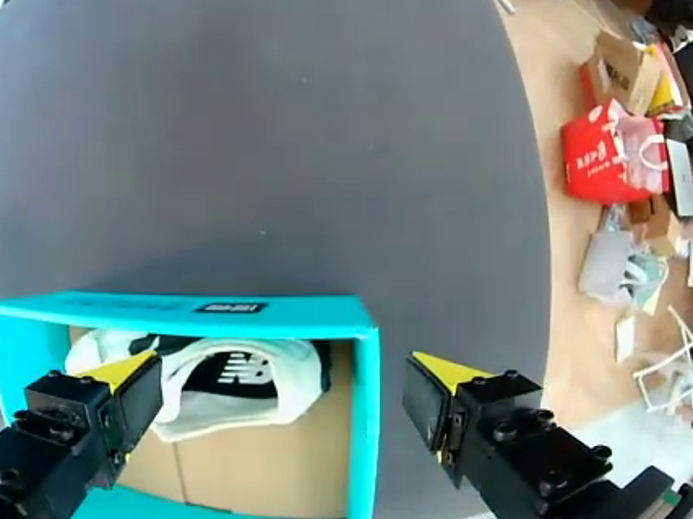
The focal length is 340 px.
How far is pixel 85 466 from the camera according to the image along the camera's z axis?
0.049 meters

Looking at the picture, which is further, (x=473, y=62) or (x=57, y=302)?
(x=473, y=62)

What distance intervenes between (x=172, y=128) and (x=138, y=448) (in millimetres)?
405

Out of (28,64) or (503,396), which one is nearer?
(503,396)

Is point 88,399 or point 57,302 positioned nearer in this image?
point 88,399

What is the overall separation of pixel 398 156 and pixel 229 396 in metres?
0.289

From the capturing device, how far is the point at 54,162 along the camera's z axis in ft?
1.064

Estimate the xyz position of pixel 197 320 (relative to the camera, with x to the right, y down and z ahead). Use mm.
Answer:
(-100, 43, 217)

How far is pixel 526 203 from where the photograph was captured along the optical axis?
13.89 inches

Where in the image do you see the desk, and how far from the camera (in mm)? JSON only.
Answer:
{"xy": [221, 107], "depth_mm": 334}

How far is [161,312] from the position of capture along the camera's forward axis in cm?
24.0

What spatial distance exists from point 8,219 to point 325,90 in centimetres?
49.6

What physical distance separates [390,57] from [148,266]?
36.4cm

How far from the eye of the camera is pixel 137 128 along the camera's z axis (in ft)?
1.083

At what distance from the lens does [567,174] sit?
1.113 meters

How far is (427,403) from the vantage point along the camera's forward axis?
0.327 ft

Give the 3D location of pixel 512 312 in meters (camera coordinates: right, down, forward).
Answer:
(0.189, 0.062, 0.355)

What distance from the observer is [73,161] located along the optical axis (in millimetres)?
326
